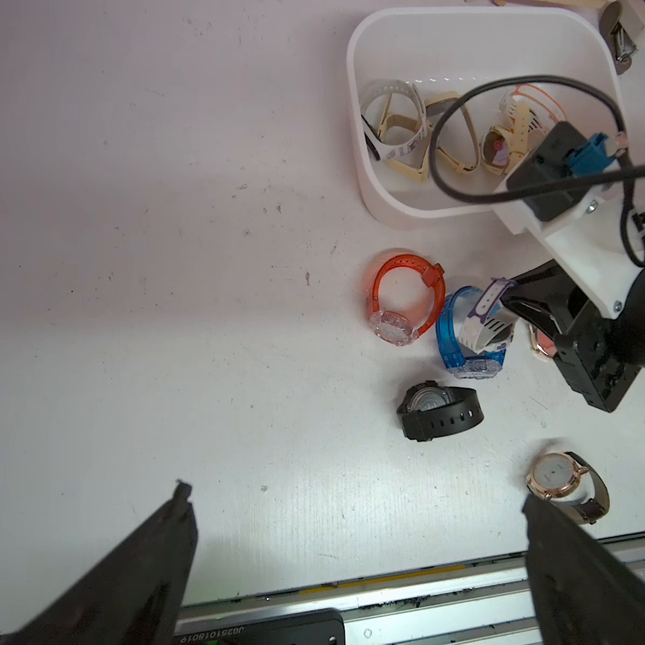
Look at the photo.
What three-part shift, in the hand's frame, reaches the storage box at (359, 141), in m? The fingertips need to go 0.004 metres to the right, 0.076 metres up and 0.238 metres forward.
